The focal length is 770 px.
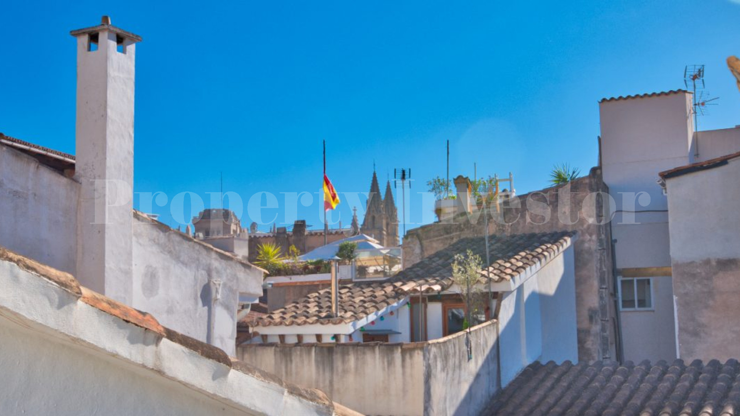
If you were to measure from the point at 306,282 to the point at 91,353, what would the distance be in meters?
16.9

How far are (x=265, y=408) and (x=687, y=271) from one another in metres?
14.2

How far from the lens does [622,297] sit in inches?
806

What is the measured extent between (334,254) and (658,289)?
36.4 feet

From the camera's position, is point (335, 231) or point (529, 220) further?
point (335, 231)

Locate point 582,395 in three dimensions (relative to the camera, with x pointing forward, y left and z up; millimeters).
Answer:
(12266, -3408, -2995)

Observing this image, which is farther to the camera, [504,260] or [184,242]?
[504,260]

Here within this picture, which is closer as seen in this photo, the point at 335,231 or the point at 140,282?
the point at 140,282

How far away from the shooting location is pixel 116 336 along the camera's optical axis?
3.44 meters

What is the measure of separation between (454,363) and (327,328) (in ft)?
7.33

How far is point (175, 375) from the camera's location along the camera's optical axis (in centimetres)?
363

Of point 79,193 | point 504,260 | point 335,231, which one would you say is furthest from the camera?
point 335,231

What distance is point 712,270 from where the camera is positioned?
51.8 ft

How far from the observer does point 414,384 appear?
10.8 m

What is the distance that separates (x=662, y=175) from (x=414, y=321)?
663cm

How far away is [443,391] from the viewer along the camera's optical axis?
36.9 ft

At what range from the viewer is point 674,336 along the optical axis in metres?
19.9

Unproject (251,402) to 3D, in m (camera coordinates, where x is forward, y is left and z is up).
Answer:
(3.86, 0.59, -0.98)

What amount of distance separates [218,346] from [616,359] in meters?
11.9

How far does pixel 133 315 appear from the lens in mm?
3594

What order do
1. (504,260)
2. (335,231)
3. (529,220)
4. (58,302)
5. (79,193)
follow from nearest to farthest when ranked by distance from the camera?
(58,302)
(79,193)
(504,260)
(529,220)
(335,231)

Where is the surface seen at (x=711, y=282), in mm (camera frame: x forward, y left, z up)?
(15742, -7011, -1524)

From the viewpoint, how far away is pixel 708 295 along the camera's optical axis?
619 inches
